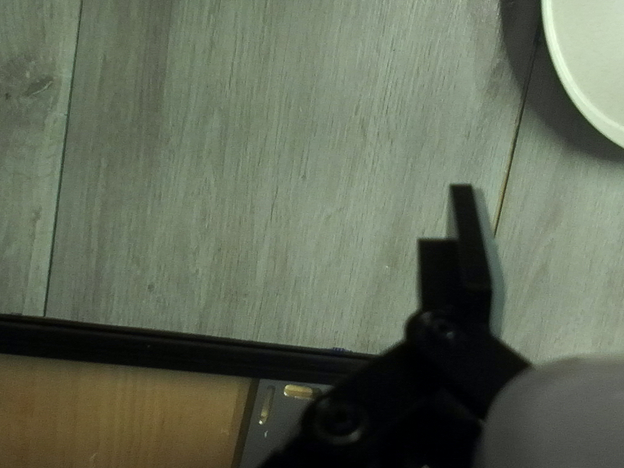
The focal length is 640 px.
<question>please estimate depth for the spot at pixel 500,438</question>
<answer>7.3 cm, roughly.</answer>
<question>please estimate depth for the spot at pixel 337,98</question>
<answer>45.1 cm, roughly.</answer>
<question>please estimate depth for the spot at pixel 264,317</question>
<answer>48.5 cm, roughly.</answer>
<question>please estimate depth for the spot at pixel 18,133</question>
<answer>44.5 cm, roughly.</answer>
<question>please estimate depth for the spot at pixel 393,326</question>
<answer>49.4 cm, roughly.</answer>
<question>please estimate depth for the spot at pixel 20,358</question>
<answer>47.9 cm, roughly.</answer>
